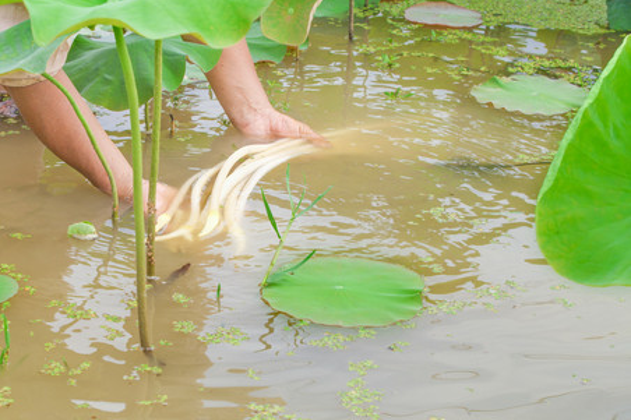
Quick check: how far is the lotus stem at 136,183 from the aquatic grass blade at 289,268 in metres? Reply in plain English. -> The 3D distance between the lotus stem at 136,183 and the aquatic grass blade at 289,268 comes to 0.45 meters.
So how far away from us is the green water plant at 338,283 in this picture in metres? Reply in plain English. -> As far as I can tell, the green water plant at 338,283 is 2.41 meters from the camera.
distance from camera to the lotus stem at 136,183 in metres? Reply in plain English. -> Seen from the camera, the lotus stem at 136,183 lies at a depth of 2.12 meters.
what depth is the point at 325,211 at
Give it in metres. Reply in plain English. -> Looking through the camera, the point at 325,211 is about 2.75 meters away.
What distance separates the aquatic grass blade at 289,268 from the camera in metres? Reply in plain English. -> From the viewpoint of this photo, the aquatic grass blade at 289,268 is 2.45 meters away.
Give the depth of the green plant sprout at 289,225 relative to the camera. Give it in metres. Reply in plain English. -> The camera is separated from the green plant sprout at 289,225 by 2.36 meters.
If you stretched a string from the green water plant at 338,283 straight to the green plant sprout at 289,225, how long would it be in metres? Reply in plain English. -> A string stretched from the green water plant at 338,283 to the green plant sprout at 289,225 would measure 0.15 meters.
